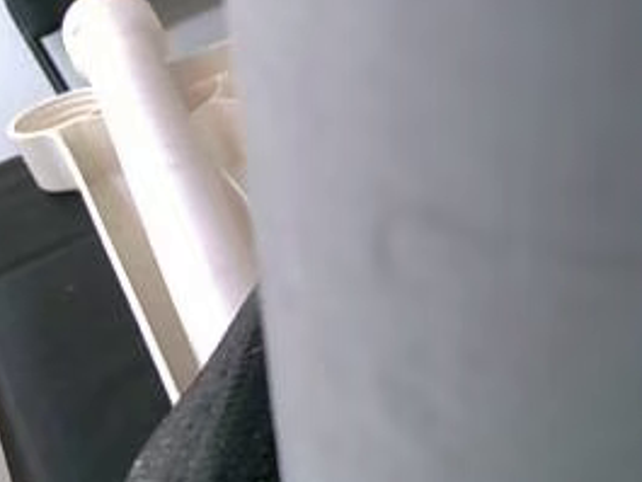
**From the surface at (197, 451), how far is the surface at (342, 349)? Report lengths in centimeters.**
approximately 1.7 cm

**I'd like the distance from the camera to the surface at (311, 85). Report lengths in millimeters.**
approximately 54 mm

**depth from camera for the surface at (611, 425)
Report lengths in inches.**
approximately 2.1 in

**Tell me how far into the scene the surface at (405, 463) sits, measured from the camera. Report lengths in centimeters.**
approximately 6.0 cm

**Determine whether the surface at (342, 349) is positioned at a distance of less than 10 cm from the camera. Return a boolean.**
true

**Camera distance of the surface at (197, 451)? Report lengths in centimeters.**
approximately 7.2 cm

